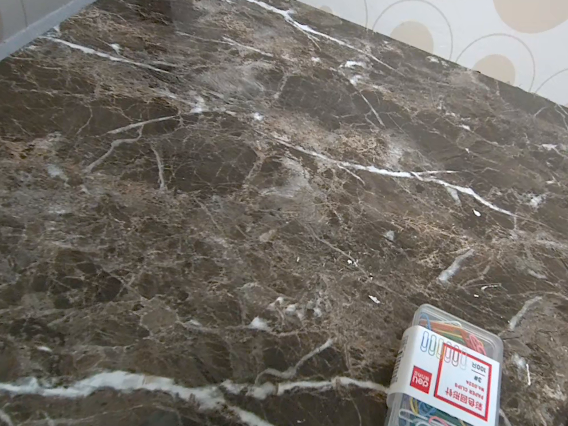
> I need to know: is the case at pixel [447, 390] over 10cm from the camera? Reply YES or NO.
YES.
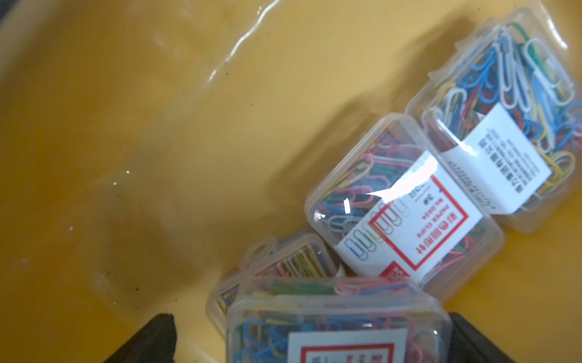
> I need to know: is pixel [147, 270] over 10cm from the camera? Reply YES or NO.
YES.
